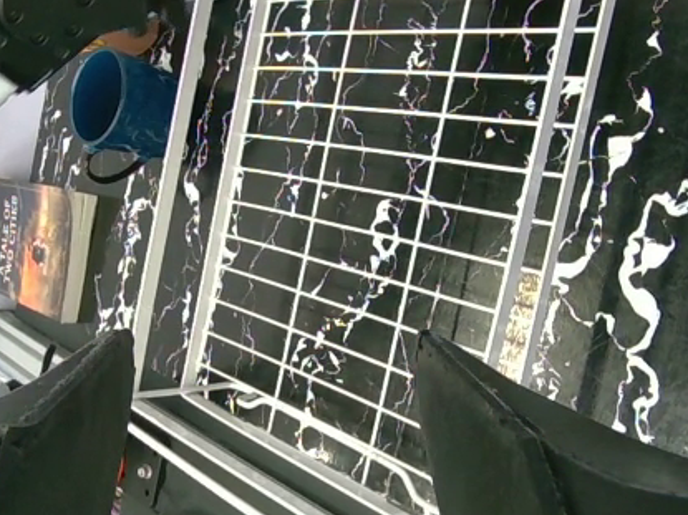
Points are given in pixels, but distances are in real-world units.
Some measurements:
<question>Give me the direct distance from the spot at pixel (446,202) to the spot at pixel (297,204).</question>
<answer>5.2 in</answer>
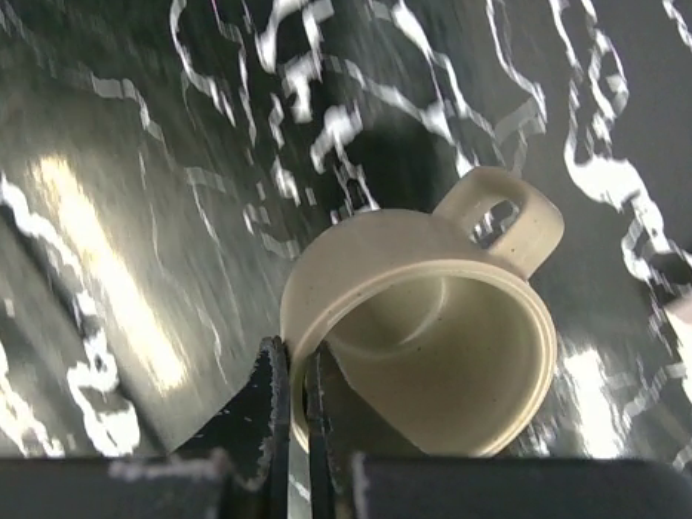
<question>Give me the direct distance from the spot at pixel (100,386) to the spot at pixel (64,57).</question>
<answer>4.9 in</answer>
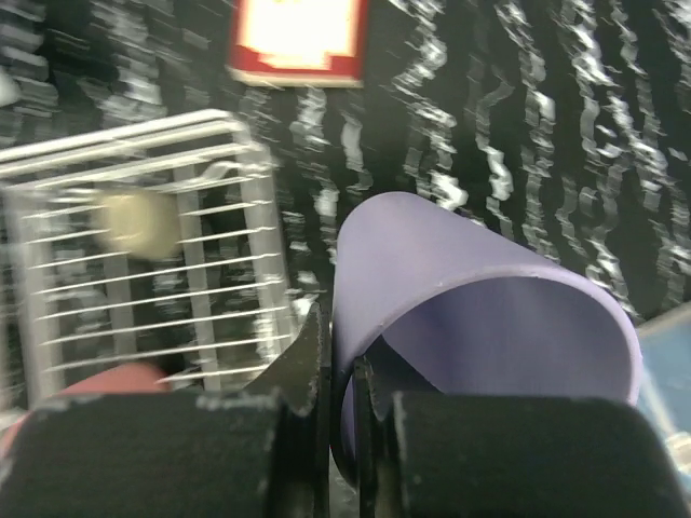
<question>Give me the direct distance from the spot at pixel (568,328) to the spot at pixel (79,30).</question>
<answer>23.2 in</answer>
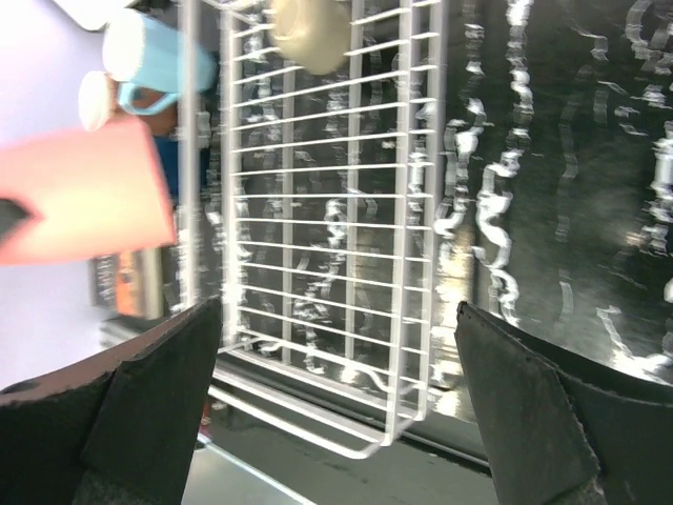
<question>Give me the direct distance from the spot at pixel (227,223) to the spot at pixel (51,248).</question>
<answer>13.7 in</answer>
